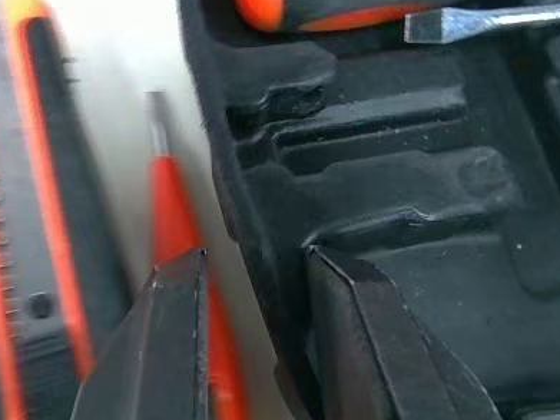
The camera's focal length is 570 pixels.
**At what distance from the camera does point <52, 125> appear? Report lengths in centimetres.**
11.4 centimeters

**I'd like to know which is nearer the camera: point <354, 80> or the orange-black utility knife at <5, 281>.**
the orange-black utility knife at <5, 281>

**In this image, which is closer: point <305, 79> or point <343, 356>?**
point <343, 356>

**If I drew a straight line from the orange-black utility knife at <5, 281> to point <128, 45>, how long would it be? Report lengths in centimetres.**
6.8 centimeters

**Compute the depth of point <441, 161> in camera coordinates. Report lengths in centimetres.**
12.9 centimeters

**What distance separates point <128, 45> from the camera? Report lengths in centimetres.**
13.8 centimeters

**What's the depth to point <45, 62>? Report lengths in centimetres.**
12.0 centimeters

